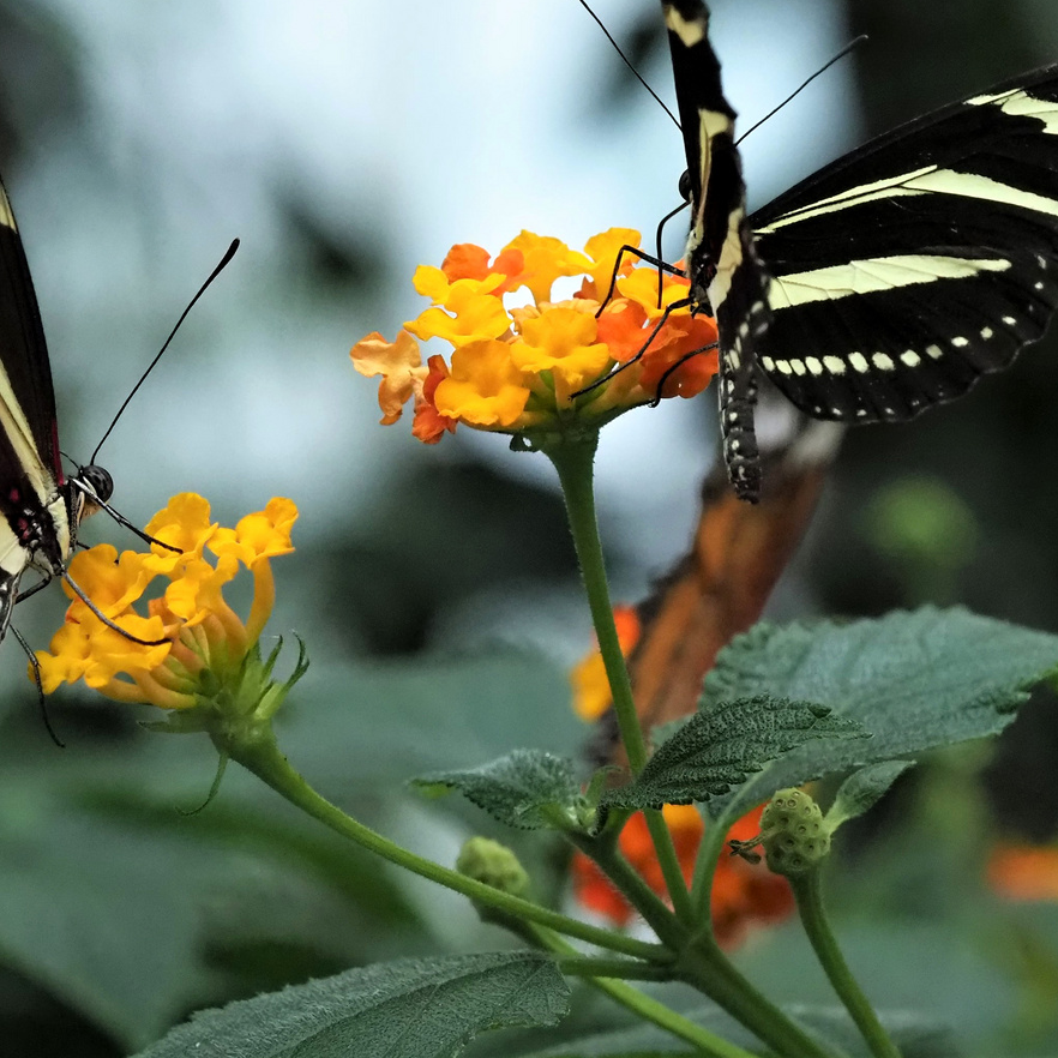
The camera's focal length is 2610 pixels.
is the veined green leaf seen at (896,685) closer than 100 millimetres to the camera no
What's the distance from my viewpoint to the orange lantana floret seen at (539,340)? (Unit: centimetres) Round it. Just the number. 20
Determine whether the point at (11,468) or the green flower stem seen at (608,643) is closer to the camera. green flower stem seen at (608,643)
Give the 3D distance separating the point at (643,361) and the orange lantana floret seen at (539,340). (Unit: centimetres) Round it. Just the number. 1
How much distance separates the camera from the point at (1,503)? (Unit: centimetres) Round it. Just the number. 25
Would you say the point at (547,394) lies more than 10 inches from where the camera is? no
